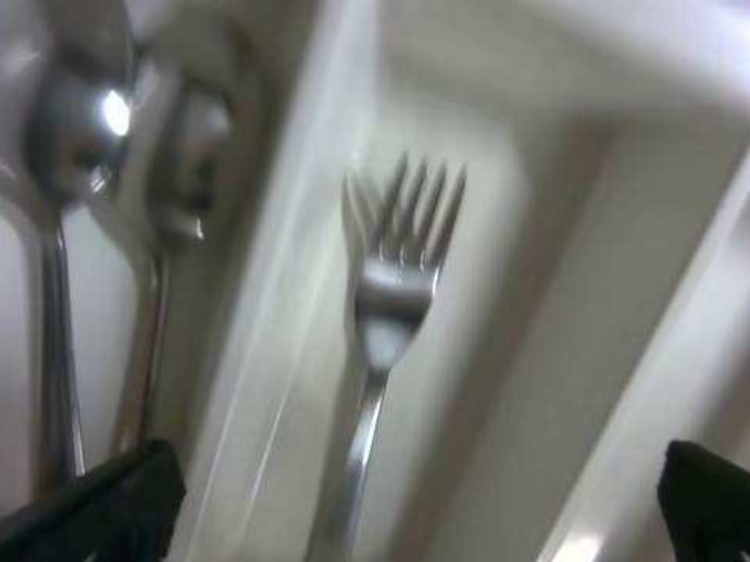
- Which way should the white plastic five-compartment cutlery tray at column 674, row 298 slide to get closer to the centre of the photo, right or left?
a: left b: right
- a
- Turned upside down by a half turn, would the image show the white plastic five-compartment cutlery tray at column 674, row 298 in its right half?
a: no b: yes
- a
